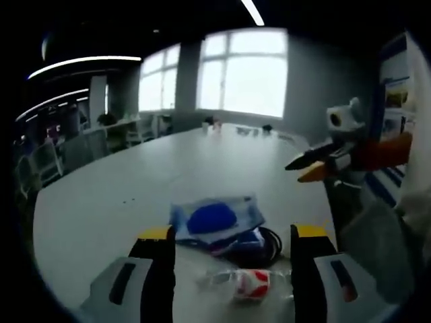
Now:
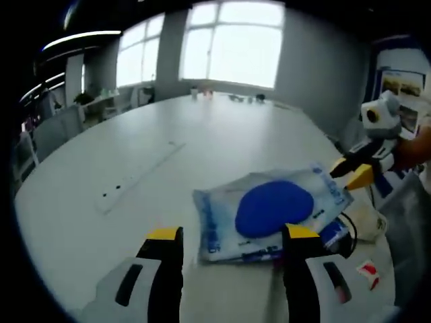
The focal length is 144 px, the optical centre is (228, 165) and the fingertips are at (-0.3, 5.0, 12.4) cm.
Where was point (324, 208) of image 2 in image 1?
[239, 224]
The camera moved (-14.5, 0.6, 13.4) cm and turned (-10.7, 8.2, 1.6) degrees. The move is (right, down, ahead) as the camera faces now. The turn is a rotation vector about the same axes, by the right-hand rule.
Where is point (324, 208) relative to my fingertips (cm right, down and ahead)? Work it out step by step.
Match in image 1: (239, 224)
Lens distortion: too large to triangulate
Depth by eye ~ 15.7 cm
Right of the camera ~ 13.0 cm
Down from the camera ~ 5.9 cm
Offset = (right, down, depth) - fingertips = (13.0, 5.9, 15.7) - (-0.3, 5.0, 12.4) = (13.3, 0.9, 3.3) cm
Is that point where the fingertips would close? no
